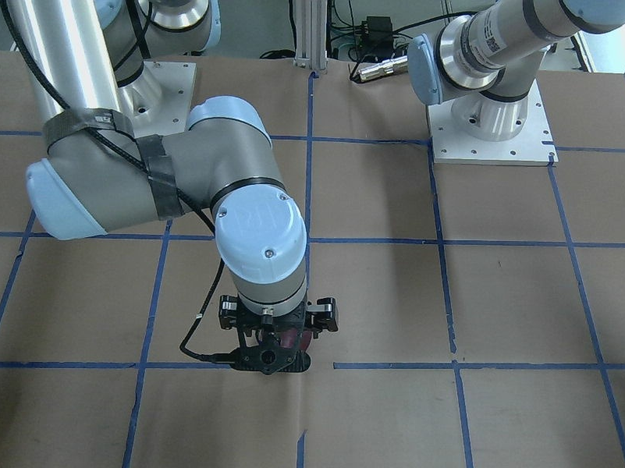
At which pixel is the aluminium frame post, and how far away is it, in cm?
(311, 15), 108.9 cm
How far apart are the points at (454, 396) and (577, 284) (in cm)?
31.3
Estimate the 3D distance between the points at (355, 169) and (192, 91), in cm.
38.7
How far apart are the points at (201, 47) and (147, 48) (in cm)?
9.8
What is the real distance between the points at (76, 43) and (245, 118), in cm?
16.3
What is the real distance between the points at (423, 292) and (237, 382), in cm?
34.3
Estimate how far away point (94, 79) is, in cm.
49.9
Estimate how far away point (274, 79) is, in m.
1.168
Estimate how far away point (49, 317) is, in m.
0.871
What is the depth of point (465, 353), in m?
0.873
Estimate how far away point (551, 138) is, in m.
1.117
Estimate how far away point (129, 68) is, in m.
0.982
